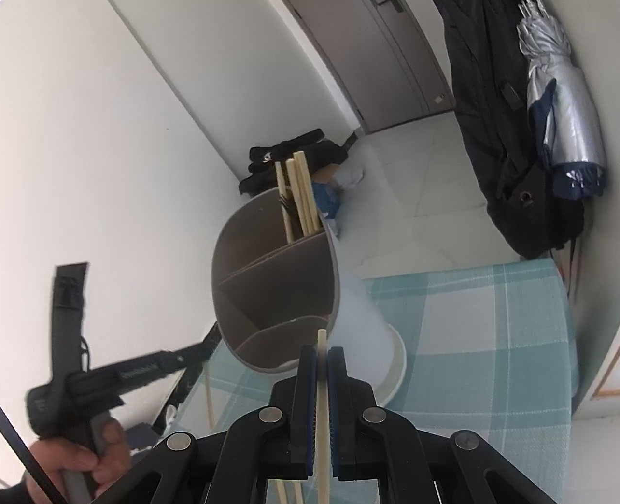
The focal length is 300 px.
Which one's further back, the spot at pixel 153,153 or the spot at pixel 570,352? spot at pixel 153,153
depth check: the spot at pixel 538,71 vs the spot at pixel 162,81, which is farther spot at pixel 162,81
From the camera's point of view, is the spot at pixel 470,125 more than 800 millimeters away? no
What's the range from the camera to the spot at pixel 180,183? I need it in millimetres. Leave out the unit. 1165
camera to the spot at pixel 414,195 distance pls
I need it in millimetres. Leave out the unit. 1285
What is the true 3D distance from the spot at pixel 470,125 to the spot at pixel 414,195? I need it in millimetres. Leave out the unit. 1002
